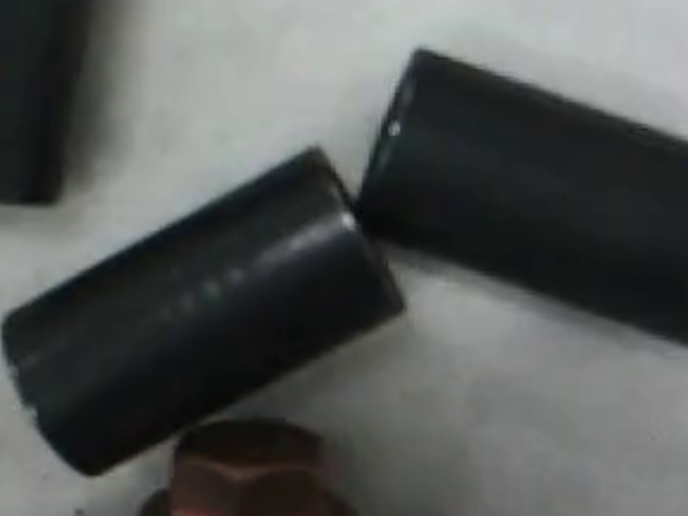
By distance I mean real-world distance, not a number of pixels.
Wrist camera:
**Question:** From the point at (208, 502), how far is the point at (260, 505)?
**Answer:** approximately 5 millimeters

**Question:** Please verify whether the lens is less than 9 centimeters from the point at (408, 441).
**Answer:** nope

